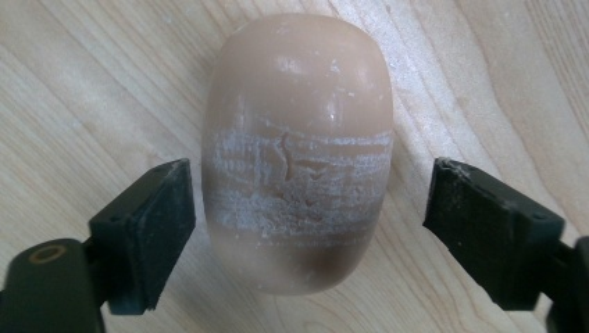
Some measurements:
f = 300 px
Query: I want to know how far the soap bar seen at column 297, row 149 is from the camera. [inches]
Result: 2.8 in.
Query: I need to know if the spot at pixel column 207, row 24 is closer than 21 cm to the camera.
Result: Yep.
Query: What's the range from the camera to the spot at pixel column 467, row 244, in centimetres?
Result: 7.7 cm.
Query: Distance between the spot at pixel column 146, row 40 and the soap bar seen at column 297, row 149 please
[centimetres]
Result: 6.7 cm.
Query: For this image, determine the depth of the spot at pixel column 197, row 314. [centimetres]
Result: 13.1 cm.
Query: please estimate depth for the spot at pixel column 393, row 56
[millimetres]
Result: 98 mm.
